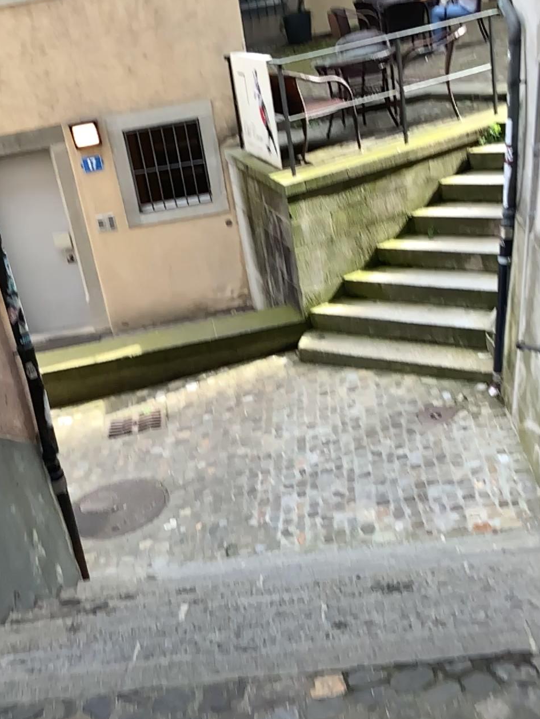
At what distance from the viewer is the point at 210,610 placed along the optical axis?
307 centimetres

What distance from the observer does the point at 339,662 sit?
228 centimetres

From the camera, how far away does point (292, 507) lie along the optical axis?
4.93 metres

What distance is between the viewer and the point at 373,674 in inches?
88.5

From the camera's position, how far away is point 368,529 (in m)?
4.58

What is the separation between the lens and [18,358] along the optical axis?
457cm

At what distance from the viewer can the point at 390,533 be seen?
4.52 m

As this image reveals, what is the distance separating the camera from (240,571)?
12.1 feet

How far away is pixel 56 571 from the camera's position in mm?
4536
